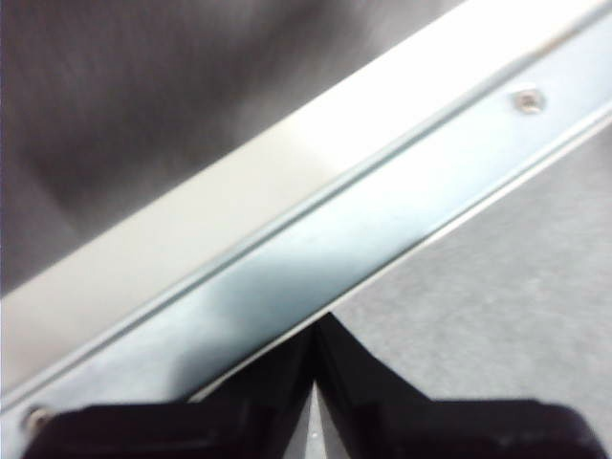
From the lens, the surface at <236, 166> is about 11.7 cm away.
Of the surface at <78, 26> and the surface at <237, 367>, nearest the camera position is the surface at <237, 367>.
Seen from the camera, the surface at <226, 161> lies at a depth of 11.9 cm.
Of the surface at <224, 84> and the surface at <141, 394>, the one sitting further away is the surface at <224, 84>.
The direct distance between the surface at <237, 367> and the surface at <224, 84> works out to 11.6 cm.
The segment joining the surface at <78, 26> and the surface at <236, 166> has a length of 10.3 cm.
